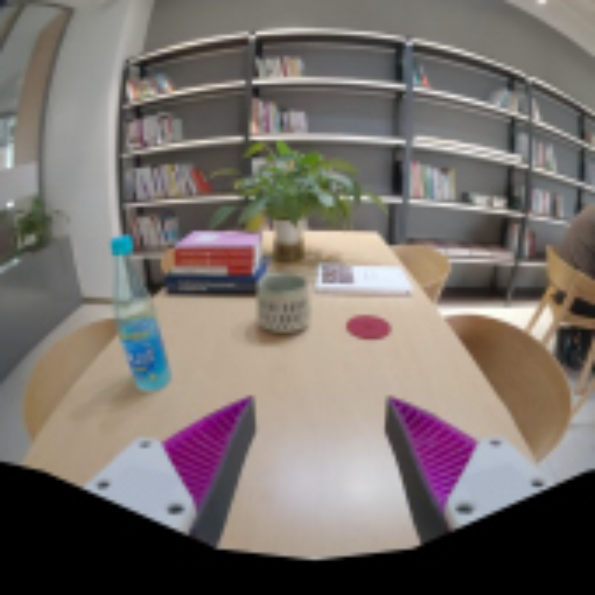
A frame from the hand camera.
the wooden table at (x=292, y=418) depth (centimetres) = 38.0
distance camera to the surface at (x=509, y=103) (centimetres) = 158.2
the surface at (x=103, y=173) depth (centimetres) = 186.3
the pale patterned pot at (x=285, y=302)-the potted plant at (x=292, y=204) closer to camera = pale patterned pot
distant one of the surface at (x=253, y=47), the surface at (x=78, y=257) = surface at (x=78, y=257)
